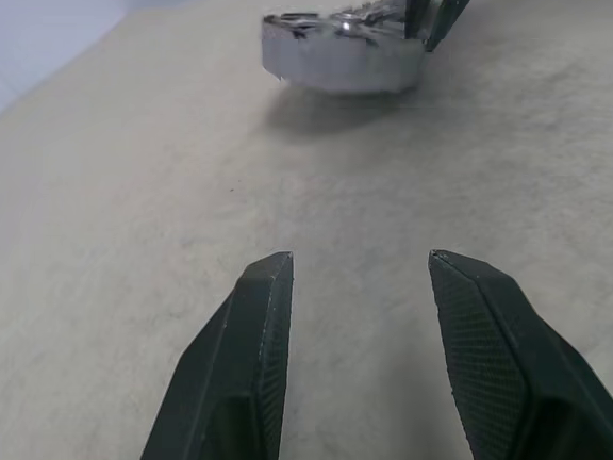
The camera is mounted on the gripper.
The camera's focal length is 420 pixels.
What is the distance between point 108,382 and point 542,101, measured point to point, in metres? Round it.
Straight line: 0.23 m.
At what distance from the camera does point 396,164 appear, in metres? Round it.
0.20 m, roughly.
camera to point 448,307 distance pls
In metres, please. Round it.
Approximately 0.09 m.
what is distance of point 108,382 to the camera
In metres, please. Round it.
It's 0.16 m away.
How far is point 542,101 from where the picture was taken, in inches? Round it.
Its depth is about 8 in.
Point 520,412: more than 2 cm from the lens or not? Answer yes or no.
yes
